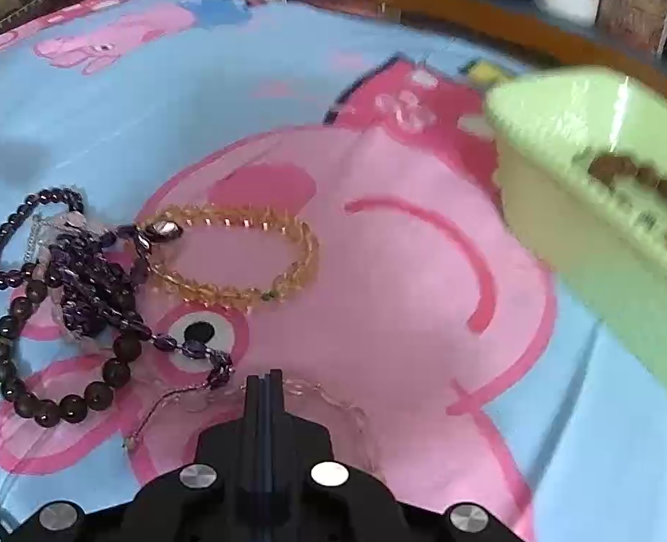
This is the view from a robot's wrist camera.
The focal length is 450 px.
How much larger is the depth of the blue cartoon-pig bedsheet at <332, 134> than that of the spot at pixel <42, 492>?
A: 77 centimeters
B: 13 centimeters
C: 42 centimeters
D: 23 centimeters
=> B: 13 centimeters
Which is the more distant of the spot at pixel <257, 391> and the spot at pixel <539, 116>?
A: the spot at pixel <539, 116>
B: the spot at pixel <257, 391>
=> A: the spot at pixel <539, 116>
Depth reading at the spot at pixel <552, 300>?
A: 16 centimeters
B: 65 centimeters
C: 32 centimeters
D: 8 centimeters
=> A: 16 centimeters
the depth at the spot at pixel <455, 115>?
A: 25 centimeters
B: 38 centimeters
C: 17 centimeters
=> A: 25 centimeters
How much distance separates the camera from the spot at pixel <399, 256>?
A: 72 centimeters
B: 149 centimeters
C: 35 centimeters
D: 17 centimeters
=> D: 17 centimeters
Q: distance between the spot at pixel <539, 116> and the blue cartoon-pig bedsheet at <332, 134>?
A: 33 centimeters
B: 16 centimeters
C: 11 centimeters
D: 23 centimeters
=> C: 11 centimeters
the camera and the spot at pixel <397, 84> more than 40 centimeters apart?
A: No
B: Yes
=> A: No
